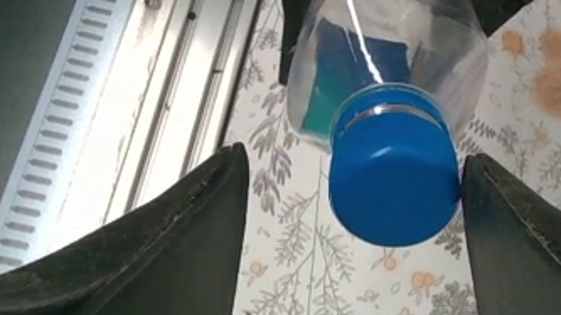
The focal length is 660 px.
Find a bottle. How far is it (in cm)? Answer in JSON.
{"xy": [386, 76], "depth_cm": 18.0}
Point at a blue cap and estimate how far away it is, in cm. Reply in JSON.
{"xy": [395, 176], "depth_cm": 14.6}
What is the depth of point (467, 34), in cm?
19.2
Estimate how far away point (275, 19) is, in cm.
52.6
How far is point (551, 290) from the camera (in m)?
0.080
